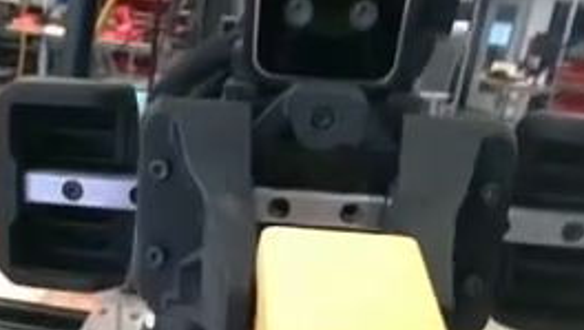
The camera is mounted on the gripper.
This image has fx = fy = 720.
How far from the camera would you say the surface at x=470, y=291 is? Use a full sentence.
The z-distance from the camera to the surface at x=470, y=291 is 7.7 inches.
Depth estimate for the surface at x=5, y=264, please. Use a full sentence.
The z-distance from the camera to the surface at x=5, y=264 is 8.0 inches.
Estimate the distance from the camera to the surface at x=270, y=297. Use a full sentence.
The picture puts the surface at x=270, y=297 at a depth of 4.7 inches.
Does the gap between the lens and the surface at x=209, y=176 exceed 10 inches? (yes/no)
No.
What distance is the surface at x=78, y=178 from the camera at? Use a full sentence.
Measured from the camera, the surface at x=78, y=178 is 7.9 inches away.
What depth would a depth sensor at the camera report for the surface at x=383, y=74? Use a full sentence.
From the viewpoint of this photo, the surface at x=383, y=74 is 8.5 inches away.
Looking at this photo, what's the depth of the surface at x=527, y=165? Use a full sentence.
Measured from the camera, the surface at x=527, y=165 is 8.3 inches away.
